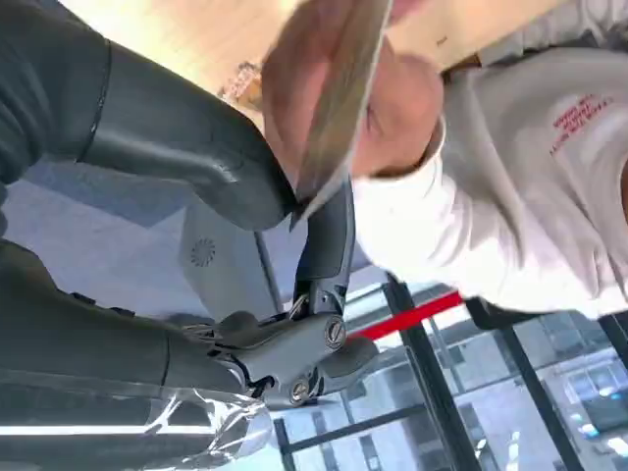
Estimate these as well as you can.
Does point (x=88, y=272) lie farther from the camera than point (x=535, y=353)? no
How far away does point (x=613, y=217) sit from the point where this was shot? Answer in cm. 56 cm
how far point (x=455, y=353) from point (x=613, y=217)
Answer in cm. 283 cm
